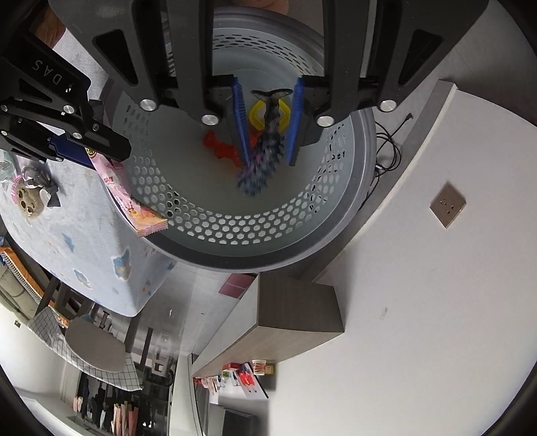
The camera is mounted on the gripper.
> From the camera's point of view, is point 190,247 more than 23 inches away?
no
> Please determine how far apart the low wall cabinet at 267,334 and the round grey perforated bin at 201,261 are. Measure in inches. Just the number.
18.9
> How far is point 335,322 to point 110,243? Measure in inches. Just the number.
27.2
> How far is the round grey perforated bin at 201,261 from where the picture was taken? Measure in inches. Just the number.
9.1
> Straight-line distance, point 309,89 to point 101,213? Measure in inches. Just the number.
11.1
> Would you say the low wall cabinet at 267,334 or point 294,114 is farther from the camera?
low wall cabinet at 267,334
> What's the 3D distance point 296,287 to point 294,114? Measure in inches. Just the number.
26.8
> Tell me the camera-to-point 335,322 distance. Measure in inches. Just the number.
24.1
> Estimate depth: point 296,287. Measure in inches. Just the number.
26.8
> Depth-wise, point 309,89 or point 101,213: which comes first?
point 309,89
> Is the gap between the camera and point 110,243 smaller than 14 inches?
yes
